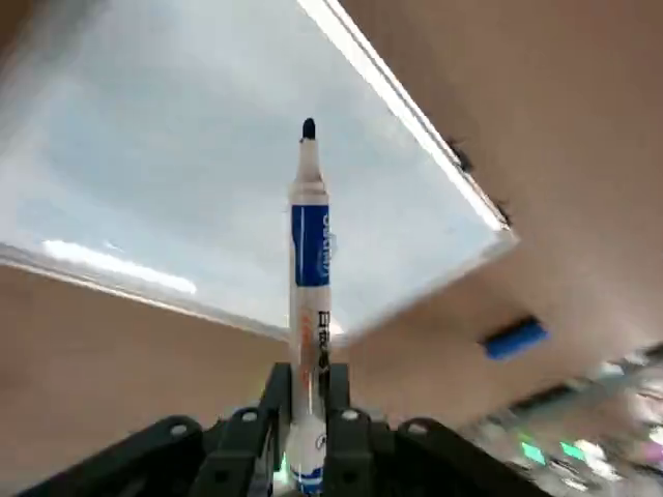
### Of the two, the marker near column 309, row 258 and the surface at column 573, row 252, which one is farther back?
surface at column 573, row 252

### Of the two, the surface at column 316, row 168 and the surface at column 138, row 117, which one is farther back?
surface at column 138, row 117

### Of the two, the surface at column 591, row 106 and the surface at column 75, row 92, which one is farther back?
surface at column 591, row 106

